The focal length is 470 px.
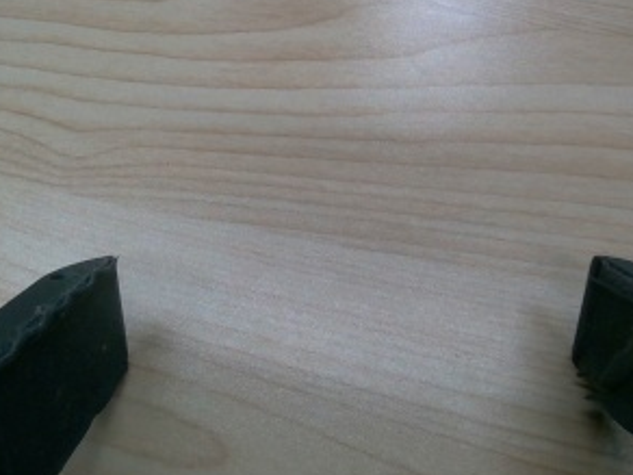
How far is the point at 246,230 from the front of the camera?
110 millimetres

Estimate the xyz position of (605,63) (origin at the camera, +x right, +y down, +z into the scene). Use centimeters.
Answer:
(8.4, -5.0, 13.8)

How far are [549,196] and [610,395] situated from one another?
0.053 metres

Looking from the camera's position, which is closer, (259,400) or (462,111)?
(259,400)

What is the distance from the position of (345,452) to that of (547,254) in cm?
6.3

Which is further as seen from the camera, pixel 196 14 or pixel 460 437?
pixel 196 14

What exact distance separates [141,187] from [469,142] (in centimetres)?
8.4

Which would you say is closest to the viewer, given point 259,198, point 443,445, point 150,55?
point 443,445

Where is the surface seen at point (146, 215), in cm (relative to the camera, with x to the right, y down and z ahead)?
(-4.1, -0.5, 11.2)

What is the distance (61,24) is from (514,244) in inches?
5.71

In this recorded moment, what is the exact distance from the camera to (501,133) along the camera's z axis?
12.5 centimetres

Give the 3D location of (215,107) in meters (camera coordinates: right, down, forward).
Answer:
(-0.028, -0.035, 0.128)

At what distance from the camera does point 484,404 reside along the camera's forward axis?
93mm

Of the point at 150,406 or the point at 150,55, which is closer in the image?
the point at 150,406

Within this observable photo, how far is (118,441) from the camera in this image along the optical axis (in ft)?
0.289

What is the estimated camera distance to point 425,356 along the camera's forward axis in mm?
97

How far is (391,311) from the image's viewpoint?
0.333 ft

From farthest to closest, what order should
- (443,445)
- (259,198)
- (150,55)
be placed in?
(150,55)
(259,198)
(443,445)

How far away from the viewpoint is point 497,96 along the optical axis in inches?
5.17

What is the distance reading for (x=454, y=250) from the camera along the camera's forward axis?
0.356ft

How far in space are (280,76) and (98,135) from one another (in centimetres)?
5.2

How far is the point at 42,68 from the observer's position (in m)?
0.135

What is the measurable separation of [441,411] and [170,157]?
0.087m
